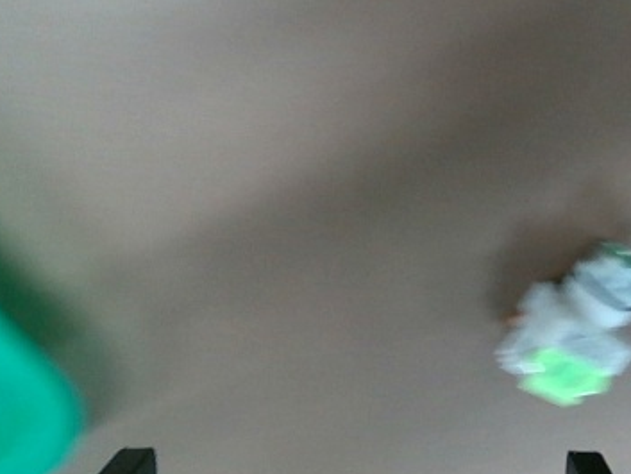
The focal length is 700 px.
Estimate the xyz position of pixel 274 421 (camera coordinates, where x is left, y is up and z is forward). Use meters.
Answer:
(0.017, -0.081, 0.315)

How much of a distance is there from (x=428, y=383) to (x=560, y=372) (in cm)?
6.0

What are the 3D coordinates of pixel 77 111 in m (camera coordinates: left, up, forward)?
(0.081, 0.044, 0.250)

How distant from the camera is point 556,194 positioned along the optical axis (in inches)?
10.44

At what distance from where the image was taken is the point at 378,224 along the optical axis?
271mm

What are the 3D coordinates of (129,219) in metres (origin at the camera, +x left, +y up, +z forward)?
(0.068, 0.007, 0.269)

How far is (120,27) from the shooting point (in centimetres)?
23.6

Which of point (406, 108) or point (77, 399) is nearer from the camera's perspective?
point (406, 108)

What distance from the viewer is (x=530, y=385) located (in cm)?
27.9

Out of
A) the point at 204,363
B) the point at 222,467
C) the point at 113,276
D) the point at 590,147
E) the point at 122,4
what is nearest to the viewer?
the point at 122,4

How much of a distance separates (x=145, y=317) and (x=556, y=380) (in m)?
0.168

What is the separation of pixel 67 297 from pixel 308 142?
4.46 inches

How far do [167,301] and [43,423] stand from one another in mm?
62

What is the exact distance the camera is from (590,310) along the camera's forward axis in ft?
0.869

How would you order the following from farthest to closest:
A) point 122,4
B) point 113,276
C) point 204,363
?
point 204,363, point 113,276, point 122,4

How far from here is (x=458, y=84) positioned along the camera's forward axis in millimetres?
245

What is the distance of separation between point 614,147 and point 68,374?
0.238 meters

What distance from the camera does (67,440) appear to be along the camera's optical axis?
0.281 m

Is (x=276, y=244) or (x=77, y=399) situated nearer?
(x=276, y=244)

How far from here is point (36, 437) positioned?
28.2 cm

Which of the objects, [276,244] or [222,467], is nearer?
[276,244]

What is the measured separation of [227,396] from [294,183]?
0.339 ft

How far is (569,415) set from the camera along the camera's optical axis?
317mm
